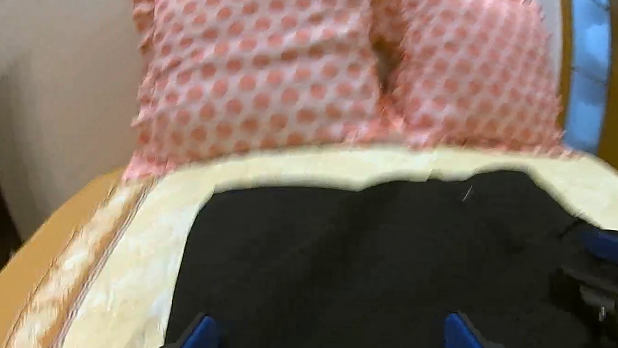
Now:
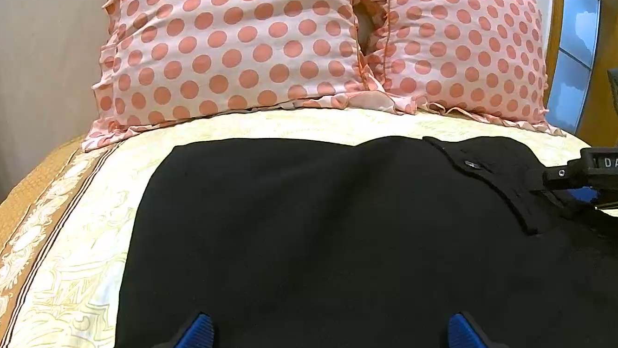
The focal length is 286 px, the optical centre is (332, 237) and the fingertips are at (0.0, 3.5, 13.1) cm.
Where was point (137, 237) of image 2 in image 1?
[185, 266]
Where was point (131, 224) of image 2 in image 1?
[180, 255]
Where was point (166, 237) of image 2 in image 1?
[213, 264]
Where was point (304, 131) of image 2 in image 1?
[329, 171]
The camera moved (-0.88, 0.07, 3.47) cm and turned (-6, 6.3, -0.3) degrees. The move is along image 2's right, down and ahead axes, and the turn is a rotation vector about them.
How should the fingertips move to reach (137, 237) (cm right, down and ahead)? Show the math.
Match in image 1: (185, 266)
Lens distortion: too large to triangulate
Estimated depth ~ 12.9 cm
Right of the camera ~ -10.5 cm
Down from the camera ~ 0.0 cm
From the fingertips = (right, down, depth) - fingertips = (-10.5, 0.0, 12.9) - (0.0, 3.5, 13.1) = (-10.5, -3.5, -0.2) cm
Between the fingers? no
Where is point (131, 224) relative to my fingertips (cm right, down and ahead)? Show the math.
Match in image 1: (180, 255)
Lens distortion: too large to triangulate
Estimated depth ~ 17.9 cm
Right of the camera ~ -15.3 cm
Down from the camera ~ -1.0 cm
From the fingertips = (right, down, depth) - fingertips = (-15.3, -1.0, 17.9) - (0.0, 3.5, 13.1) = (-15.3, -4.5, 4.8) cm
Between the fingers? no
